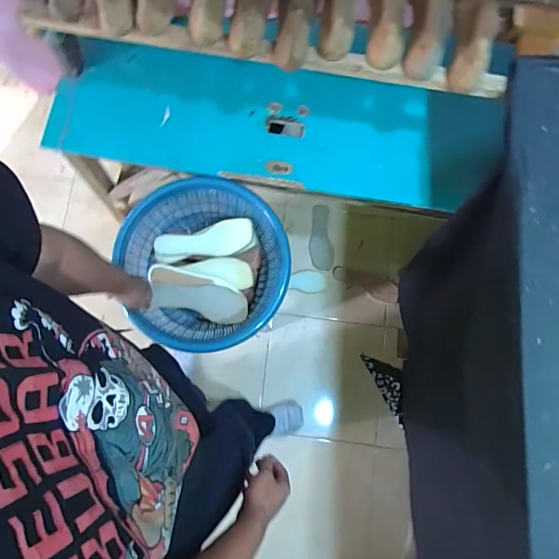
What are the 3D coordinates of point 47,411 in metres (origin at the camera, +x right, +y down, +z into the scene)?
(-0.162, 0.092, 0.295)

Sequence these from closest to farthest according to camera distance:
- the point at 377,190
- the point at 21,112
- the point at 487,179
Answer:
the point at 487,179
the point at 377,190
the point at 21,112

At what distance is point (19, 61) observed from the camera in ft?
3.064

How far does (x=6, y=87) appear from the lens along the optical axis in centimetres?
171.1

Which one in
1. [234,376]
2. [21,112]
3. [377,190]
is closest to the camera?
[377,190]

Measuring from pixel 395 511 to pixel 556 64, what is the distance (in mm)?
1357

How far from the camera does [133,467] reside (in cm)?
36.2

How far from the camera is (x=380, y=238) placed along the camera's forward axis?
5.475 ft

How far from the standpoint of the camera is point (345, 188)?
97.8cm

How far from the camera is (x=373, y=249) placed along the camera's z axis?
67.21 inches

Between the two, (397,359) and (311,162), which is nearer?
(311,162)

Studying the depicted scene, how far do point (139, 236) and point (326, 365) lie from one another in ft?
2.750

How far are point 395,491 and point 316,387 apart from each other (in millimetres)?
433

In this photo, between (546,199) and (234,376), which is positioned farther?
(234,376)

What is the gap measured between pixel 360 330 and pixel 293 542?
0.742m

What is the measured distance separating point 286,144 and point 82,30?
467 mm

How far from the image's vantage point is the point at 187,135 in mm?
1000

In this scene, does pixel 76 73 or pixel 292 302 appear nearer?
pixel 76 73

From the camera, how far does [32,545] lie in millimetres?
232

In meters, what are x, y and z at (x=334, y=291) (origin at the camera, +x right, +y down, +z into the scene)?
(0.201, 0.043, 1.562)

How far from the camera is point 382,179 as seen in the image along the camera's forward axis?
97.8 centimetres

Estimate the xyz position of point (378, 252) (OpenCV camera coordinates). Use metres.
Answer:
(0.396, -0.111, 1.710)

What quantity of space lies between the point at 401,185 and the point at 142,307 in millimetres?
627
